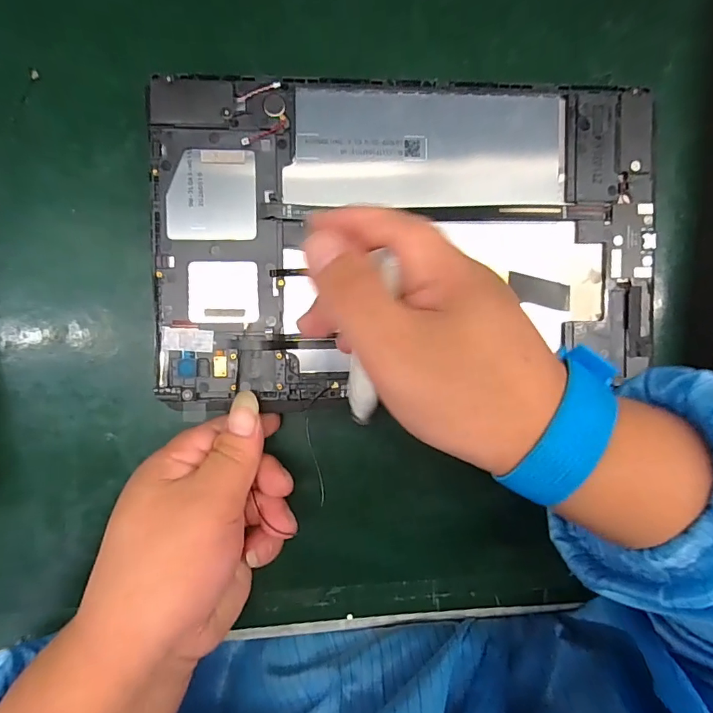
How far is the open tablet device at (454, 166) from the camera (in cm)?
22.0
